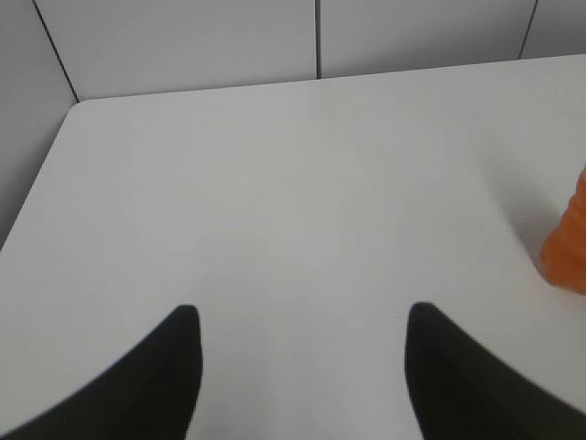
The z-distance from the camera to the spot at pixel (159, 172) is 58 centimeters.
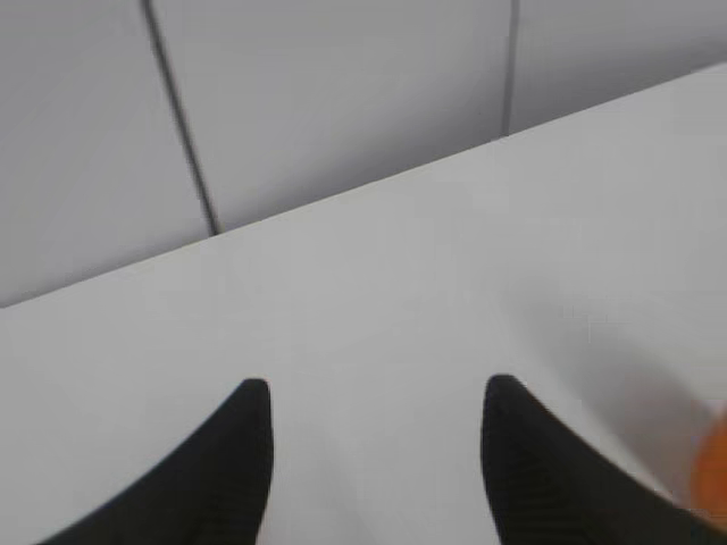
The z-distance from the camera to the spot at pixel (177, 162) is 50 centimeters.
